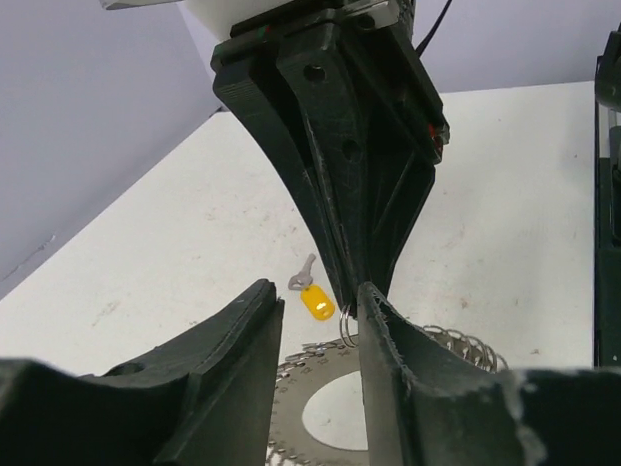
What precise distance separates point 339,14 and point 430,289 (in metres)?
0.297

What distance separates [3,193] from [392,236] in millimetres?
654

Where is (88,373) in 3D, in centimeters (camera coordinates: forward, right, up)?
(44.7, -22.6, -14.3)

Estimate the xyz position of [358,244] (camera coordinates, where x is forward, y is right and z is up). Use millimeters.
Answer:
(183, 21, -5)

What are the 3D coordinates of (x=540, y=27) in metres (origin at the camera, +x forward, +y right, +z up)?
(0.629, 0.344, 0.307)

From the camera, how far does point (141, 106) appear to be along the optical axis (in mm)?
829

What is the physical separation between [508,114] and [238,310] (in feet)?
1.943

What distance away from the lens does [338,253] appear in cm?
19.2

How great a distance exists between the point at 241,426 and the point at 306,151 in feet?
0.376

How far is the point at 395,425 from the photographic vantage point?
60 mm

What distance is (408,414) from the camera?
0.050 meters

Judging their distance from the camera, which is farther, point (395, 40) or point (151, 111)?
point (151, 111)

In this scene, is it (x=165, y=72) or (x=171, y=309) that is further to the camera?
(x=165, y=72)

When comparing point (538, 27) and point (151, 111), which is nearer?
point (538, 27)

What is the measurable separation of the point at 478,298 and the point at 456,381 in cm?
33.1

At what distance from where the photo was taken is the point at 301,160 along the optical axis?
179 mm

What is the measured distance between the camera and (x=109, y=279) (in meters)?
0.567

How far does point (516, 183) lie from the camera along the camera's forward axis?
0.473 metres

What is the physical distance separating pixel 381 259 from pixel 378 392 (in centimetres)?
11.3

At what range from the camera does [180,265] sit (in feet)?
1.793

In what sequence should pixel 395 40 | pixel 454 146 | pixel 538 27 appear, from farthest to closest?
pixel 538 27 → pixel 454 146 → pixel 395 40

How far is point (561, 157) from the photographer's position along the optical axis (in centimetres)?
48.4

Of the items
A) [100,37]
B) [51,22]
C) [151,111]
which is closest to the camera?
[51,22]
